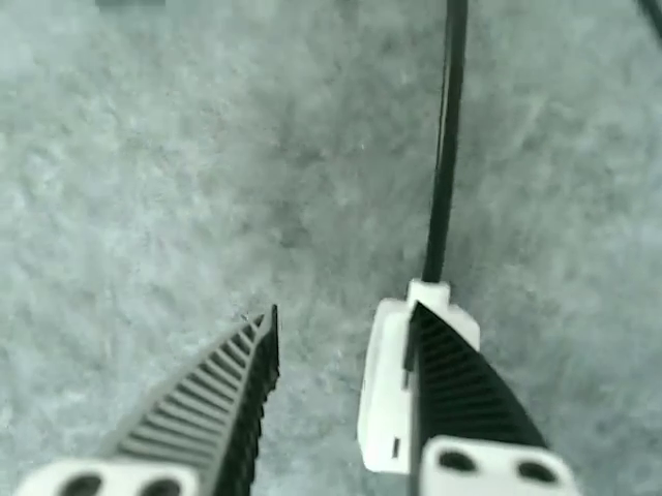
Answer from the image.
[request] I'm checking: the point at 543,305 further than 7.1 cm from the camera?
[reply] Yep
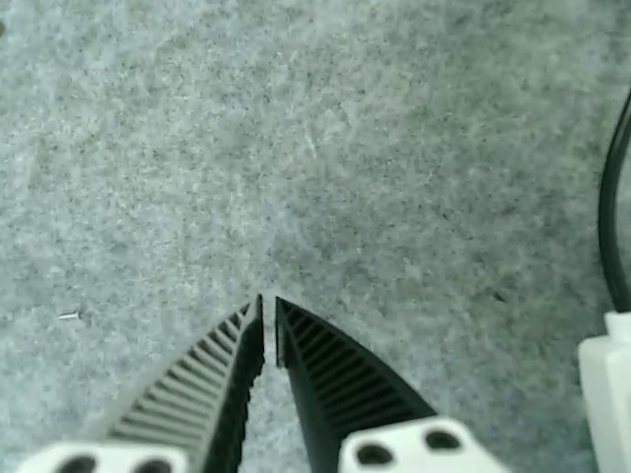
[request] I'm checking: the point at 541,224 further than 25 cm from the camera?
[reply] Nope
